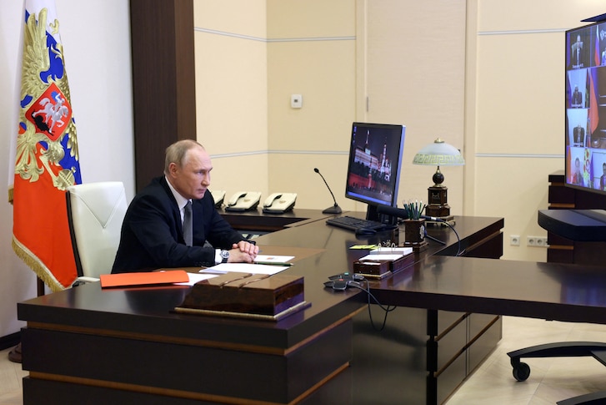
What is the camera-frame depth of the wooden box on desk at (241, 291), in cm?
215.6
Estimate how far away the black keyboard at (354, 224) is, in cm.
402.0
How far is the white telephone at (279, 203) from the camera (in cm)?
470.7
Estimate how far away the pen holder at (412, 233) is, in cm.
325.4
